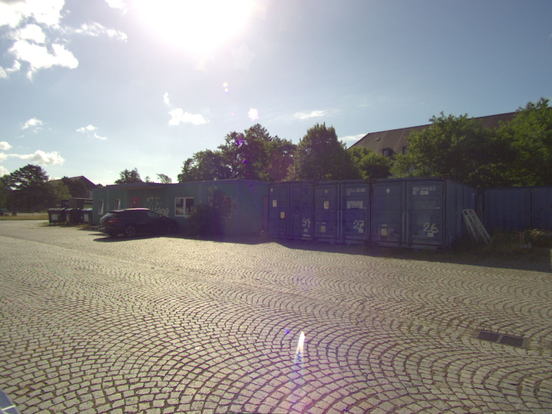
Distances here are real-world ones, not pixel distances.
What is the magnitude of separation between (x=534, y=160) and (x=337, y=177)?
1845cm

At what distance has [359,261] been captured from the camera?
1039 centimetres

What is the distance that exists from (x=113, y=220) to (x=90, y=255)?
5475 millimetres

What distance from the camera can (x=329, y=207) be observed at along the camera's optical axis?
14.5m

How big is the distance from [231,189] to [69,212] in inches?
704

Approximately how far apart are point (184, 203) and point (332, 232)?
10115mm

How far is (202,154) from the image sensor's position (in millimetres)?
48444

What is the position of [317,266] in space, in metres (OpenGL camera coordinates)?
(1.11, -1.57, -9.42)

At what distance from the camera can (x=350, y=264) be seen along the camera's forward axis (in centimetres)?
984

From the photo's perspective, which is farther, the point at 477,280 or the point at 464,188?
the point at 464,188

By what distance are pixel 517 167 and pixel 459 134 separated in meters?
7.67

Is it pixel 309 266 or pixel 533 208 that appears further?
pixel 533 208

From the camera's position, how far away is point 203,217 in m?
17.7

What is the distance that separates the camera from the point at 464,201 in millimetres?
14700

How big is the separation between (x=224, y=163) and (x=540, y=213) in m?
38.9

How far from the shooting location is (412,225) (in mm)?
12562

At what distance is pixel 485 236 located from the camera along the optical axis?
1464 cm

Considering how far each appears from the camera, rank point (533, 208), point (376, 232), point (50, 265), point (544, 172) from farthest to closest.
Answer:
point (544, 172)
point (533, 208)
point (376, 232)
point (50, 265)

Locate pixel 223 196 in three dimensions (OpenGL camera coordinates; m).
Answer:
(-2.89, 0.58, -18.64)

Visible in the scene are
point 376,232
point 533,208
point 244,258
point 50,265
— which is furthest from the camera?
point 533,208

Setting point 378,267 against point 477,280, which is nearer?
point 477,280

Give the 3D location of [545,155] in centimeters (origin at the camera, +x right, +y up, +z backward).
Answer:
(2245, 419, -3028)

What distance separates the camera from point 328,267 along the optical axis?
9408 millimetres
